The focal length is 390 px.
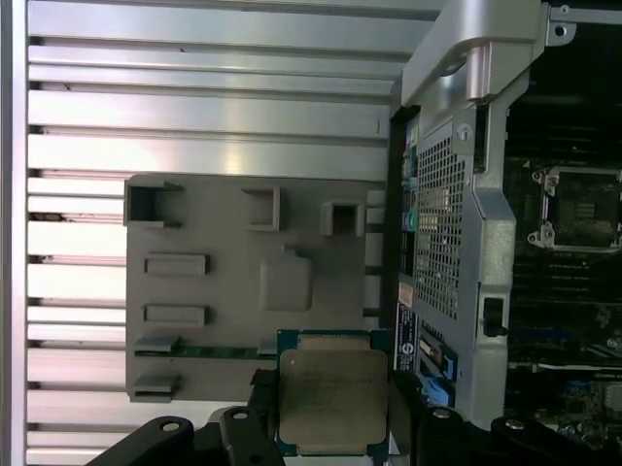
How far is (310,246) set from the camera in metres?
0.352

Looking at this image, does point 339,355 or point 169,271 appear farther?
point 169,271

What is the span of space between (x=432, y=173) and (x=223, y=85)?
206 mm

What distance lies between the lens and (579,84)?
301 mm

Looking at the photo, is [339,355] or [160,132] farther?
[160,132]

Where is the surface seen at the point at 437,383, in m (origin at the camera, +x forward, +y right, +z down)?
(0.230, 0.076, 0.088)

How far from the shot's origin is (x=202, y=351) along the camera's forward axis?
34.2cm

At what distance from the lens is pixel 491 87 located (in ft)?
0.627

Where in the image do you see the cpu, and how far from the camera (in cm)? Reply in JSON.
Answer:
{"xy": [332, 396], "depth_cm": 14.6}

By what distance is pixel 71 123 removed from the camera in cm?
34.6

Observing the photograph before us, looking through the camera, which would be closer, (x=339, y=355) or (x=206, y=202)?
(x=339, y=355)

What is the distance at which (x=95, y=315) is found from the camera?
1.163ft

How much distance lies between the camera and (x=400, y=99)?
0.303 meters

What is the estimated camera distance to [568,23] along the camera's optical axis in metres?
0.190

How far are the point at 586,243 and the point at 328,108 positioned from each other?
0.266m

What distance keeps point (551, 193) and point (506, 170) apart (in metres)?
0.046

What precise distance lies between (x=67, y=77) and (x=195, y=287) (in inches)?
8.83

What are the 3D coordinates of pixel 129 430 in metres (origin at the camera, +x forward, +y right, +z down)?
(0.361, -0.172, 0.183)
